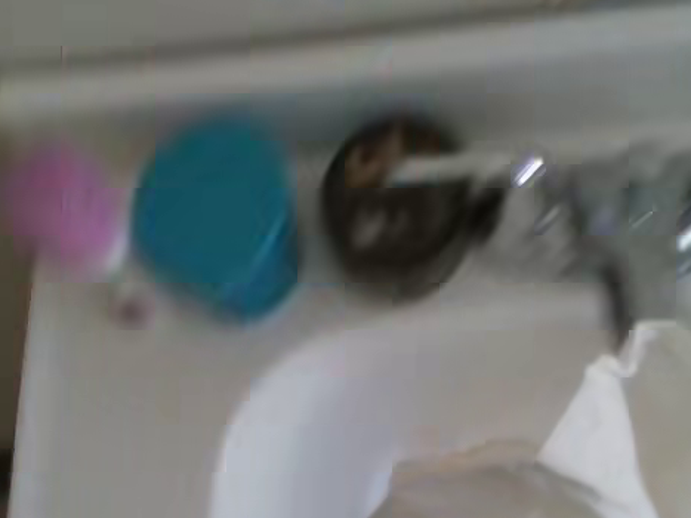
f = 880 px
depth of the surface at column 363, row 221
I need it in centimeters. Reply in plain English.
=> Roughly 50.9 cm from the viewpoint.
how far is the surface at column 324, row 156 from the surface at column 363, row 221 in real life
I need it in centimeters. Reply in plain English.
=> Estimated: 8.5 cm.
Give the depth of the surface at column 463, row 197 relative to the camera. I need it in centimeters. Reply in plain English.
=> Roughly 51.2 cm.
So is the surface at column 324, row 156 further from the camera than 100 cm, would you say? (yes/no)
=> no
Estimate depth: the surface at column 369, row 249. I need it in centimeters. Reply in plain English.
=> Close to 50.6 cm.
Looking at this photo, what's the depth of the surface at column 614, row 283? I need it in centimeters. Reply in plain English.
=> The depth is 52.4 cm.
